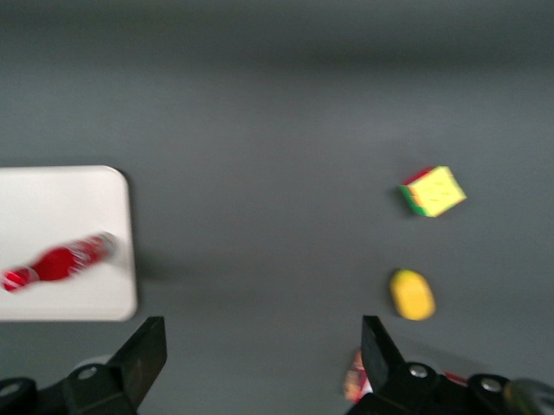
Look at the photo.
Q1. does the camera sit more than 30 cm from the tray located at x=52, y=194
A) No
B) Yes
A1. B

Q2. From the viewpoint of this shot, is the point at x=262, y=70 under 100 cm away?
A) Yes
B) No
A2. A

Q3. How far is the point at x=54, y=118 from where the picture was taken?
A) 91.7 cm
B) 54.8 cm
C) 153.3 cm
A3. B

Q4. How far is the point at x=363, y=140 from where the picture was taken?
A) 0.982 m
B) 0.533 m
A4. B

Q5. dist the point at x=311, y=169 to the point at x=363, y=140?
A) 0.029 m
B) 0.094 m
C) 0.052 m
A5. B

